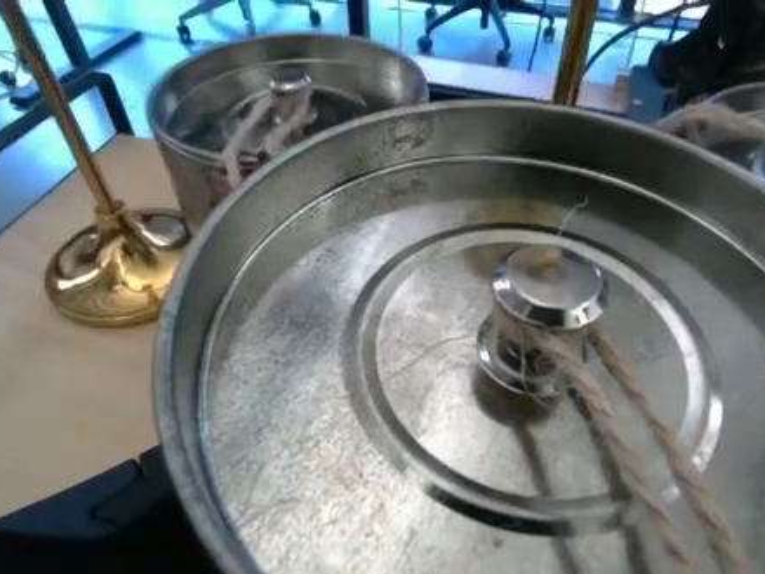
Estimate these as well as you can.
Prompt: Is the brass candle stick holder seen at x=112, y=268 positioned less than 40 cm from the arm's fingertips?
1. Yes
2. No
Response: 1.

